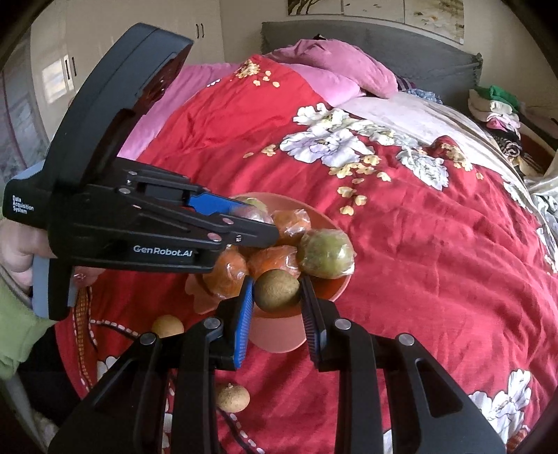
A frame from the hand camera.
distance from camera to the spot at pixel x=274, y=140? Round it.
It's 36 centimeters away.
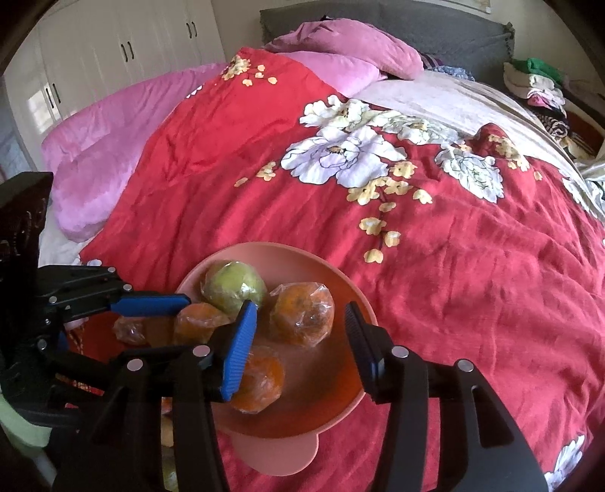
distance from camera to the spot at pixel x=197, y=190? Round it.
It's 27 centimeters away.
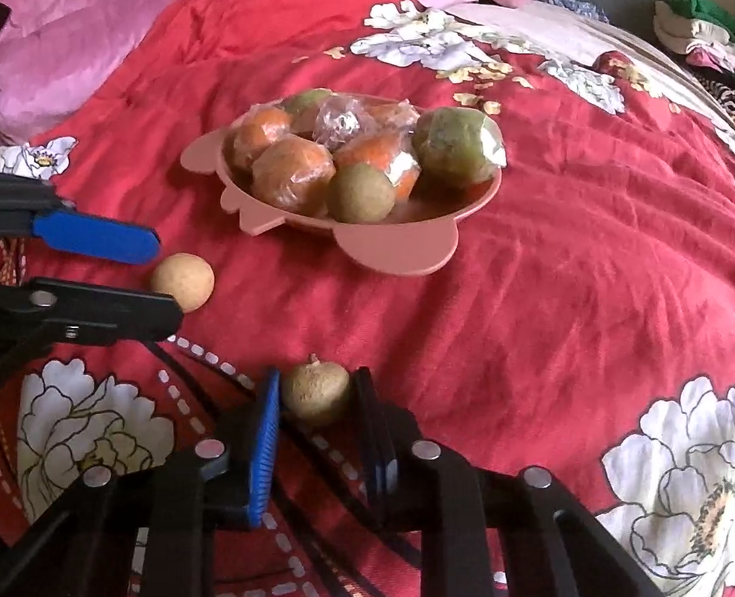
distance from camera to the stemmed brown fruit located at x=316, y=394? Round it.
It's 11 centimeters away.
